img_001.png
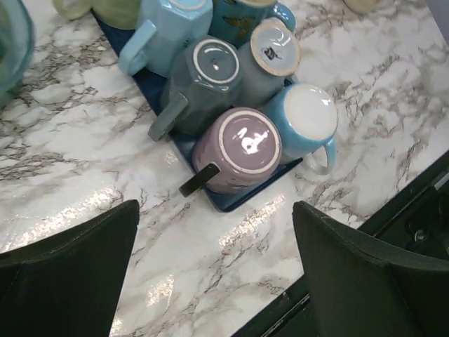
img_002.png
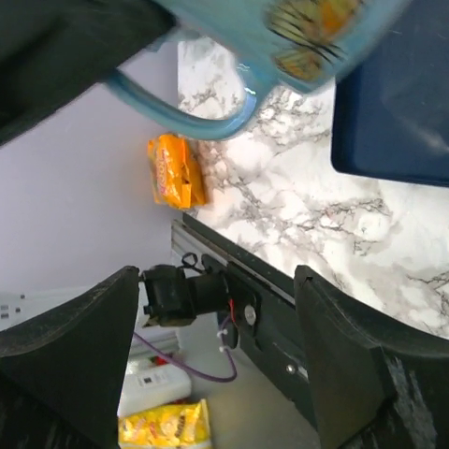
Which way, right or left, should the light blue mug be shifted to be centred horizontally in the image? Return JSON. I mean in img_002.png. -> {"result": "left"}
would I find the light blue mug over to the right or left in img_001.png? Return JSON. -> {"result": "right"}
